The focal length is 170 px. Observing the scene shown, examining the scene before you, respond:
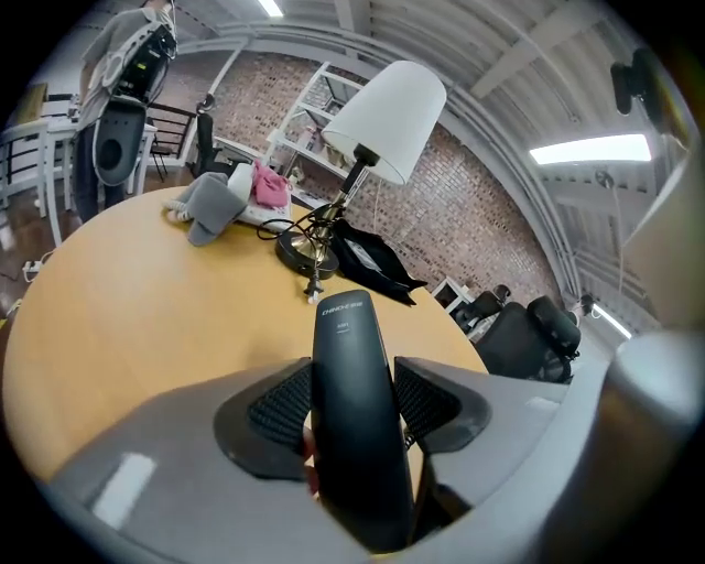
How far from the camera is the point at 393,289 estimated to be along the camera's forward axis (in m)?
0.43

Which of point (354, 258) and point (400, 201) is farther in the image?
point (400, 201)

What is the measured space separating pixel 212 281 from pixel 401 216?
2523 mm

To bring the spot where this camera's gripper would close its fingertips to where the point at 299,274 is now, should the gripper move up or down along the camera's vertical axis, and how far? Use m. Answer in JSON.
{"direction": "up", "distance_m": 0.066}

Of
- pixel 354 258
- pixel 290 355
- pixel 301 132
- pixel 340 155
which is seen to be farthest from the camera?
pixel 301 132

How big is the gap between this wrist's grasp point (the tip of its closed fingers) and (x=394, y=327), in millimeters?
221

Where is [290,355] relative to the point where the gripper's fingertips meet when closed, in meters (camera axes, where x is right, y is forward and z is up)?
(-0.068, 0.044, -0.020)

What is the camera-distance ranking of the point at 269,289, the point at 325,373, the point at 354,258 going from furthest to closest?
the point at 354,258, the point at 269,289, the point at 325,373

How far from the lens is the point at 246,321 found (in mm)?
152

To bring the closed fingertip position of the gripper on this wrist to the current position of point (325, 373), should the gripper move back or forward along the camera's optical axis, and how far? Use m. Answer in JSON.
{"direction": "back", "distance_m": 0.022}

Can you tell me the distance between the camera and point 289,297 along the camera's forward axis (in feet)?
0.70

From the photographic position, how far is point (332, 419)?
7.4cm

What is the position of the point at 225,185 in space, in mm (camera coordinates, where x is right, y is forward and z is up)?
(-188, 193, 146)

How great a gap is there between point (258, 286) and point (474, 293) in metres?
3.52

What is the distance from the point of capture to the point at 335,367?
0.09 meters

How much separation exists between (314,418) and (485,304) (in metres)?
2.55

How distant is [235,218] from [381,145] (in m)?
0.24

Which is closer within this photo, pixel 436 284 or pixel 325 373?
pixel 325 373

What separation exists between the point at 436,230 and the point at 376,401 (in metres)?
2.74

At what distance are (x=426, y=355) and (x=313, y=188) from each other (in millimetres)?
2569

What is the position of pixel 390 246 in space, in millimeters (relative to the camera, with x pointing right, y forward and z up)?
(625, 2508, 568)

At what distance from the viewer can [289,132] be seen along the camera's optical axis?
1.90 metres

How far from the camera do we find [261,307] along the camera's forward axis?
0.18 meters

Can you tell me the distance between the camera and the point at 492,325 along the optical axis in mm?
731

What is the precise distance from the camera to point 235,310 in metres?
0.15

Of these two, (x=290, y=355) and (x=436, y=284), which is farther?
(x=436, y=284)

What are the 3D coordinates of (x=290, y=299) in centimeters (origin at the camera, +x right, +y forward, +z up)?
(-8.1, 21.4, -2.2)
